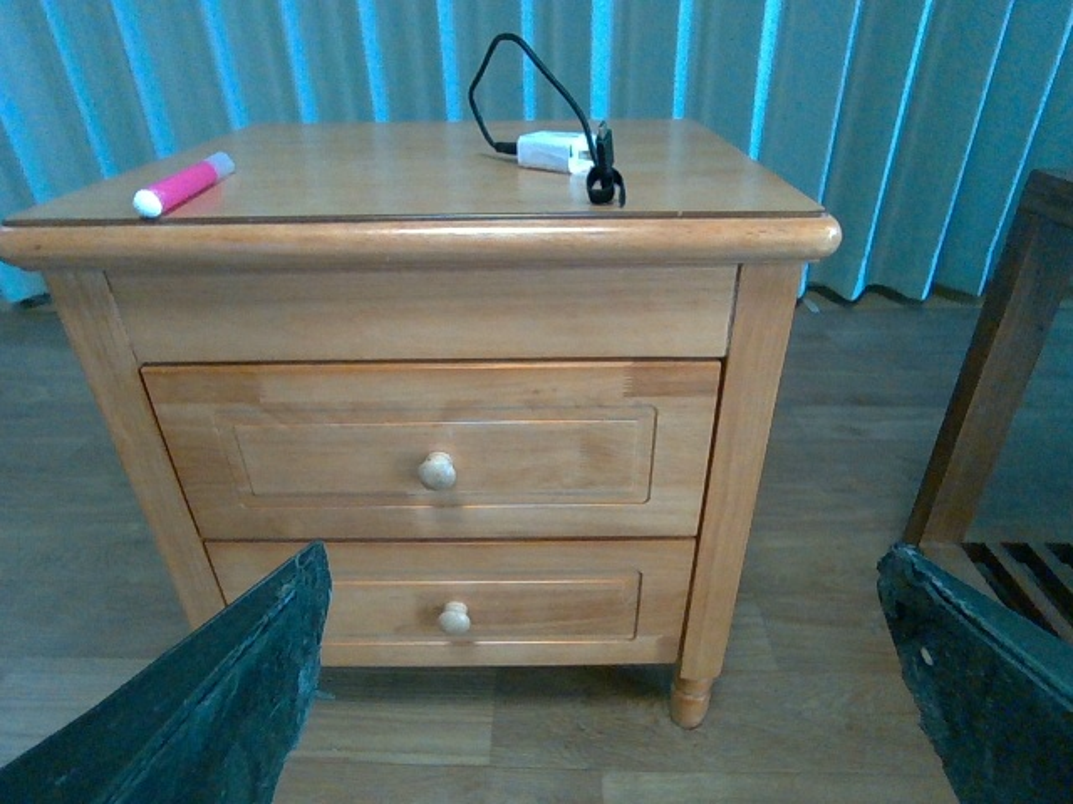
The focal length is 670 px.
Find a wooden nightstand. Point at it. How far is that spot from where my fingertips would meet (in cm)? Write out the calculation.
Where the fingertips would meet: pixel (590, 560), depth ≈ 10.0 cm
Wooden nightstand: pixel (736, 436), depth ≈ 45.1 cm
Forward = object depth - fingertip depth = 45.1 - 10.0 = 35.1 cm
Right of the fingertips ≈ 12.7 cm
Down from the fingertips ≈ -0.5 cm
Total distance = √(forward² + right² + down²) = √(35.1² + 12.7² + (-0.5)²) = 37.3 cm
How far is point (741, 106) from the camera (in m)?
1.393
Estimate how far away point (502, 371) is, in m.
0.420
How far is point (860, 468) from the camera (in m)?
0.994
